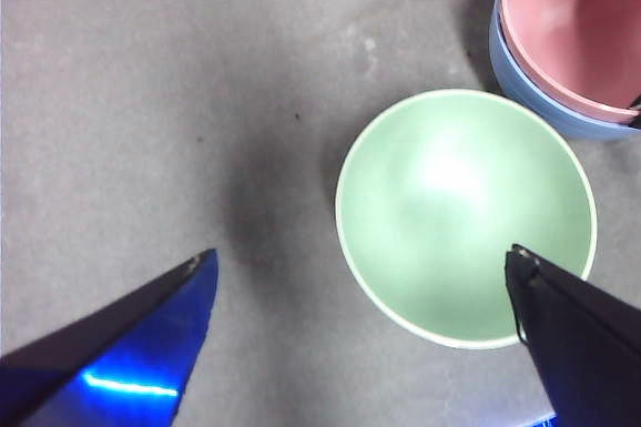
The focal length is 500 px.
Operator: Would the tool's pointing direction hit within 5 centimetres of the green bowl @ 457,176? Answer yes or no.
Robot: no
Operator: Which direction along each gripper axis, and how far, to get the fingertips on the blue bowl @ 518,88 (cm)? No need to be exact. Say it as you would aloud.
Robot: ten centimetres right, zero centimetres up and twenty-one centimetres forward
